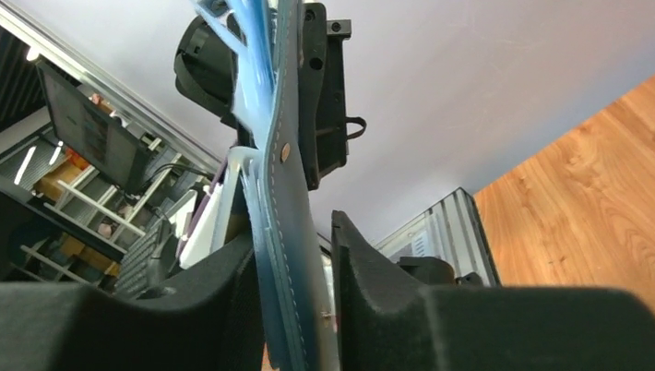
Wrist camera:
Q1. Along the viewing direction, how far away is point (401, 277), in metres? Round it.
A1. 0.09 m.

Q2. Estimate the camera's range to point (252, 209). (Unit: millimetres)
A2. 115 mm.

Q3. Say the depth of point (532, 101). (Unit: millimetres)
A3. 653 mm.

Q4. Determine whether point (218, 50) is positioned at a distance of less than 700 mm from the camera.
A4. Yes.

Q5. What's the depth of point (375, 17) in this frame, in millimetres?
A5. 602 mm.

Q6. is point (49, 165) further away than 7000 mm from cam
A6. No.

